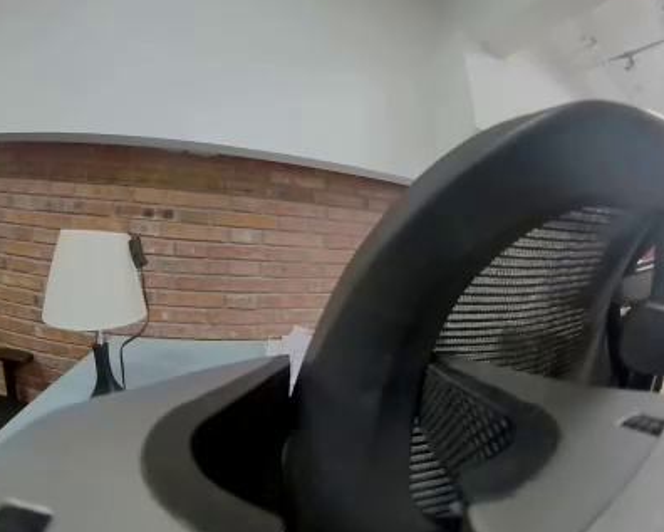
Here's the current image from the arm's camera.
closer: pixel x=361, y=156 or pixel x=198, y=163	pixel x=198, y=163
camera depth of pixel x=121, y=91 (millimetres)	527
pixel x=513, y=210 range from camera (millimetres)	69
